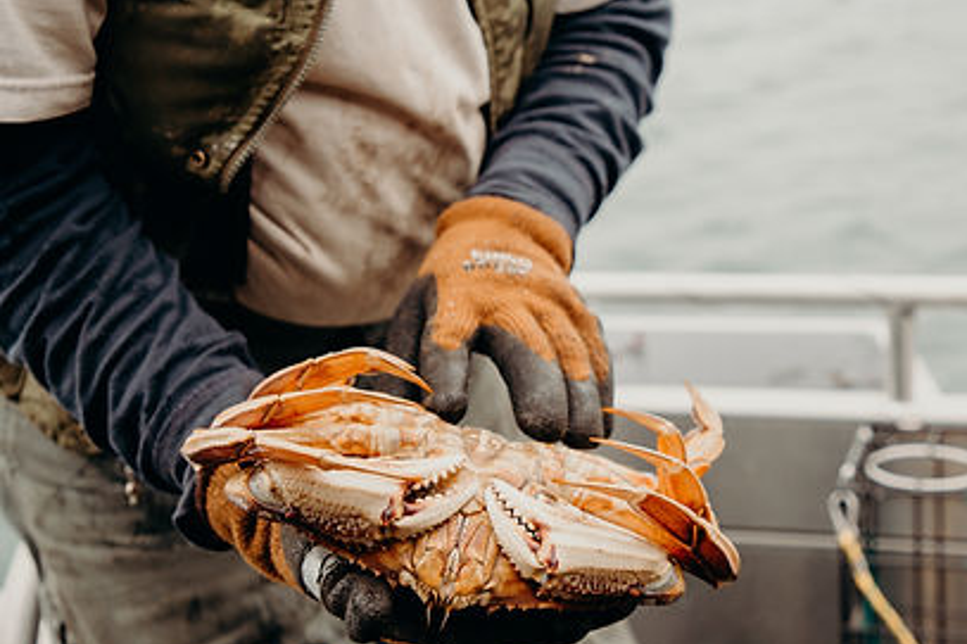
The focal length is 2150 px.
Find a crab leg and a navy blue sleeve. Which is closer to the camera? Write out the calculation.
Crab leg: pixel (336, 371), depth ≈ 124.4 cm
Navy blue sleeve: pixel (580, 108), depth ≈ 152.2 cm
Comparison: 124.4 < 152.2
Answer: crab leg
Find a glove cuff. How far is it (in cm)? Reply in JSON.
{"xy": [507, 226], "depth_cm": 138.8}
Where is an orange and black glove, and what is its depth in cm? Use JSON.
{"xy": [374, 592], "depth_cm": 117.9}
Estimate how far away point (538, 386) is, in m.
1.275
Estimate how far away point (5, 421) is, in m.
1.450
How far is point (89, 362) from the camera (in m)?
1.274
